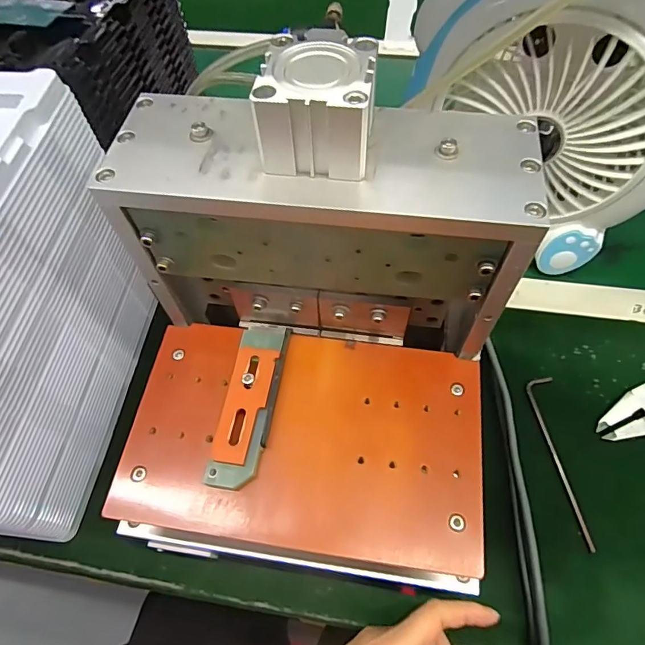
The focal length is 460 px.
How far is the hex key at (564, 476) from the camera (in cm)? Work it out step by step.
Edges: (543, 377), (588, 551)
Actual size ≈ 15.3 cm
Size in the image = √((588 − 543)² + (551 − 377)²) = 180 px
Depth = focal length × actual size ÷ size in the image = 460 × 15.3 ÷ 180 = 39.1 cm
